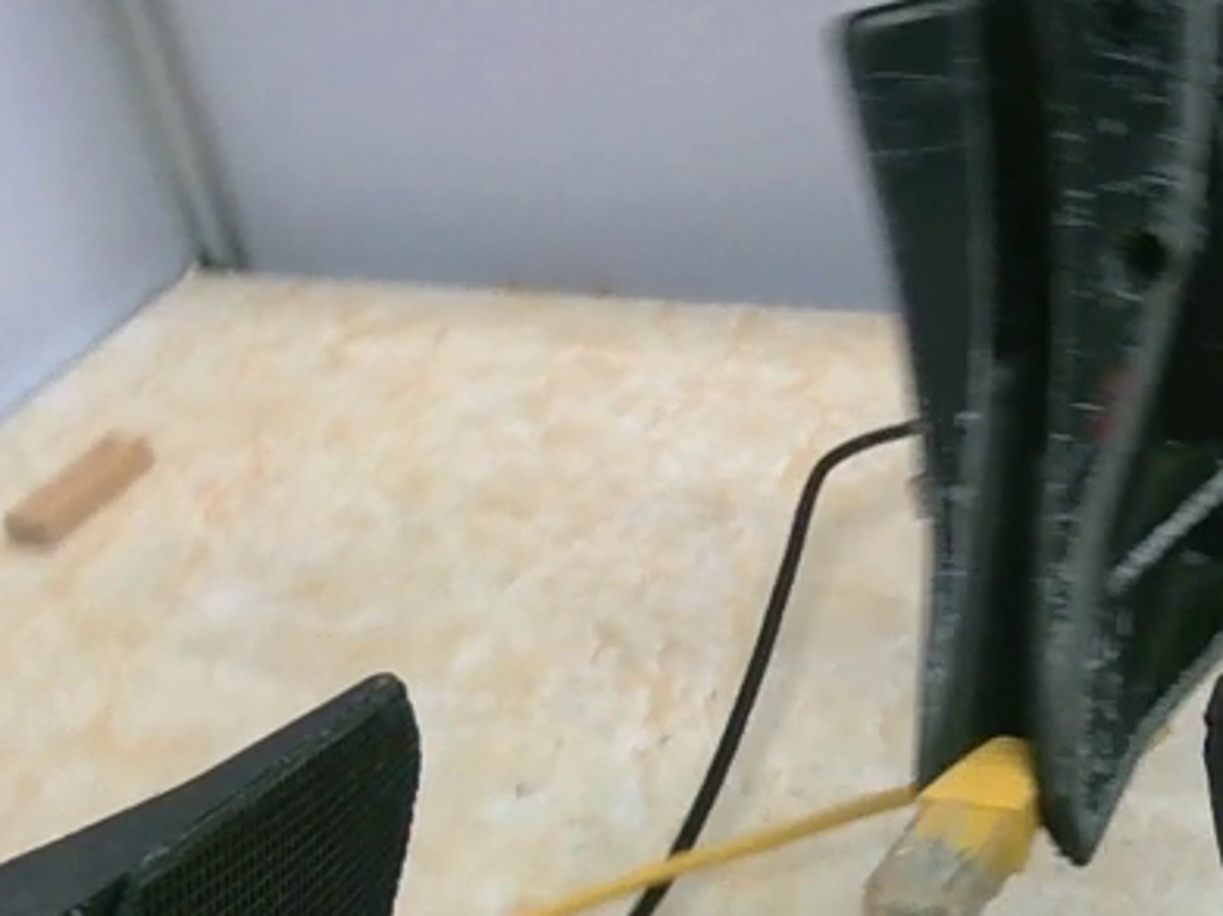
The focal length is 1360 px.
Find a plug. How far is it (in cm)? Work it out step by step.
Position in the image: (961, 848)
Edge pixels: (914, 817), (1010, 877)
Size in pixels = sqrt((1010 - 914)^2 + (877 - 817)^2) = 113 px
Physical size ≈ 1.3 cm
Distance = focal length * physical size / size in pixels = 1360 * 1.3 / 113 = 15.6 cm
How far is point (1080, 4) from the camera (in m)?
0.185
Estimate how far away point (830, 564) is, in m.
0.592
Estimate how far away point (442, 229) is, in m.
0.888
